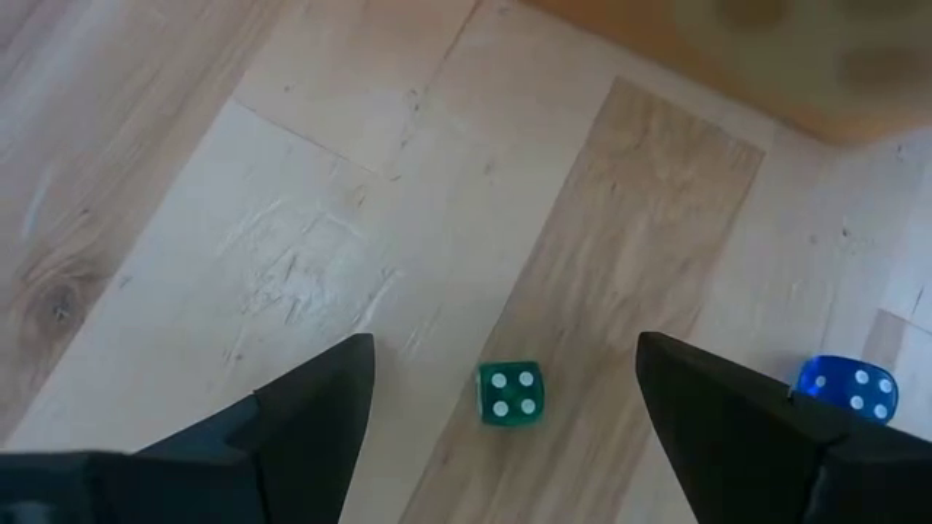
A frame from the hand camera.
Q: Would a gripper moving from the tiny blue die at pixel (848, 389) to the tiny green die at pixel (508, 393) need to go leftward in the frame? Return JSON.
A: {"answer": "yes"}
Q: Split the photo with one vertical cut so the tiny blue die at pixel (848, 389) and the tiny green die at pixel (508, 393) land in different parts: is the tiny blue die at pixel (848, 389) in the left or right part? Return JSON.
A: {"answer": "right"}
